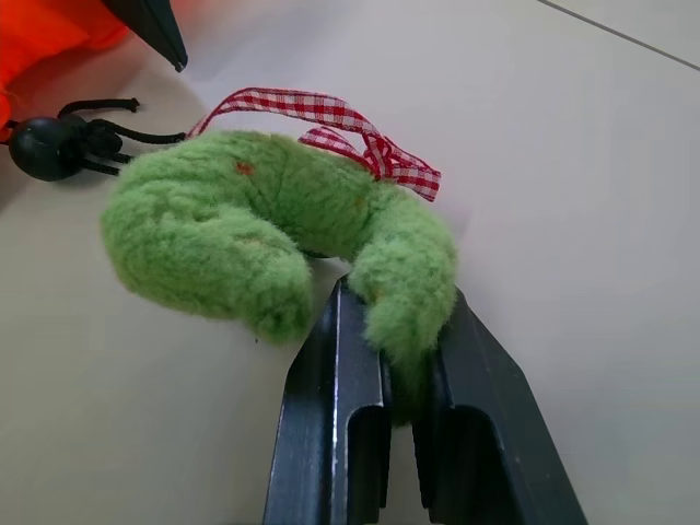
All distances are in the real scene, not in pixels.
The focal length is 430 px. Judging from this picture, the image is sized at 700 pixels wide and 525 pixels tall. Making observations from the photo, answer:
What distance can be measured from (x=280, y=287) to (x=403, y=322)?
19 millimetres

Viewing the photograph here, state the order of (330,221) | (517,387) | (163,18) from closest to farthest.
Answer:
1. (517,387)
2. (330,221)
3. (163,18)

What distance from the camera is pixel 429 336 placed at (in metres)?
0.07

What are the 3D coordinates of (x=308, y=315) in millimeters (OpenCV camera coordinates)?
(-6, 9, 70)

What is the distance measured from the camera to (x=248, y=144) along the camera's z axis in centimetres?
9.0

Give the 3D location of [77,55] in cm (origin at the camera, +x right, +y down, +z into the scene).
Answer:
(-10.6, -8.1, 16.8)

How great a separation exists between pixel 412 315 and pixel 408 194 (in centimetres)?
4.1

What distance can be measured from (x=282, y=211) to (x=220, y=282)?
2.9 cm

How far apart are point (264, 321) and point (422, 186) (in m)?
0.06

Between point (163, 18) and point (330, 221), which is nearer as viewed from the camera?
point (330, 221)

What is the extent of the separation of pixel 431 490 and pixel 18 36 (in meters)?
0.18

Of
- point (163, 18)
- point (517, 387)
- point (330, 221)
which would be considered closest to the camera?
point (517, 387)

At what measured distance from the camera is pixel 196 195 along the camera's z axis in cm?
7.5

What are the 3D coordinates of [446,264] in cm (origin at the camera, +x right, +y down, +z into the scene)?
(1.7, 0.1, 7.3)

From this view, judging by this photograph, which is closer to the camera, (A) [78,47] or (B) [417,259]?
(B) [417,259]

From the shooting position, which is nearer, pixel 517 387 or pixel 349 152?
pixel 517 387

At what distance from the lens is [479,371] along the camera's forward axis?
2.40 inches

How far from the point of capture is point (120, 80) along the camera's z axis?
16.3 centimetres

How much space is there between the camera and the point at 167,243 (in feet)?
0.22

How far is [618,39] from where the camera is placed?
0.19 m

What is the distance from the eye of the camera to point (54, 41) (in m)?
0.14

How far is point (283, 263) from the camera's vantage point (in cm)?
6.8

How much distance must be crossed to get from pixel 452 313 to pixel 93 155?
12.8 cm
